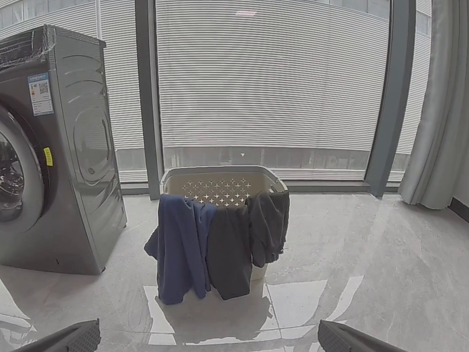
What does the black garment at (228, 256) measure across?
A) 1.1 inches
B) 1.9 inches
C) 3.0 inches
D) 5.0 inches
D) 5.0 inches
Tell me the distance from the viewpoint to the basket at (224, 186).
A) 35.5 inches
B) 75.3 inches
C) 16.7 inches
A) 35.5 inches
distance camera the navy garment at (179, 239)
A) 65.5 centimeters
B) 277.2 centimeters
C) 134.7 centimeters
A) 65.5 centimeters
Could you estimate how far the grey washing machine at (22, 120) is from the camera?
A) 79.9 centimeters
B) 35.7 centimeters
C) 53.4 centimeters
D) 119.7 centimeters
C) 53.4 centimeters
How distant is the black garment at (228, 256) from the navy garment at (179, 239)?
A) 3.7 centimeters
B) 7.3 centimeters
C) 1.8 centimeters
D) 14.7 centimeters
D) 14.7 centimeters
